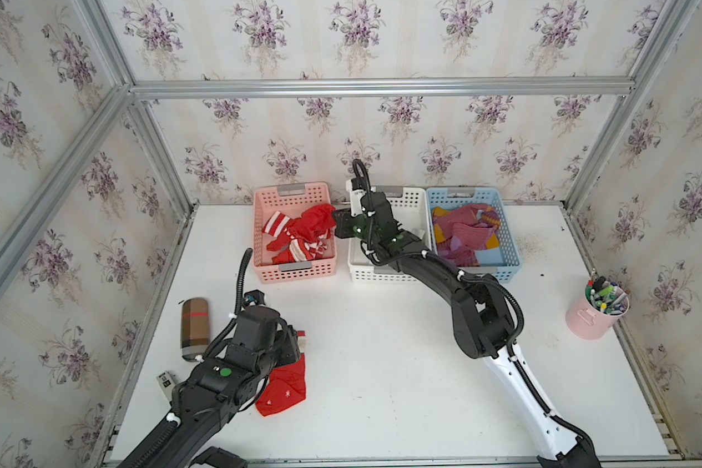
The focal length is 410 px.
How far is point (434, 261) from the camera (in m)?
0.771
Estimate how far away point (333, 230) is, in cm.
96.2
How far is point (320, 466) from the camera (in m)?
0.794
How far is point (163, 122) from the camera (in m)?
1.041
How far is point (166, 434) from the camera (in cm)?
48.4
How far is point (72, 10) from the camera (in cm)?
78.9
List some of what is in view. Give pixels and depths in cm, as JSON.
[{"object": "pink pen cup", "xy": [591, 315], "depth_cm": 88.0}]
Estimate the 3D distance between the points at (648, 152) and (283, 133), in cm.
90.1
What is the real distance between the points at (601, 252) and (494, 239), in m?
0.309
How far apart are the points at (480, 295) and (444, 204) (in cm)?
49.8
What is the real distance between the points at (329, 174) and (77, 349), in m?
0.718
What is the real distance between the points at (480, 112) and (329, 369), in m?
0.744
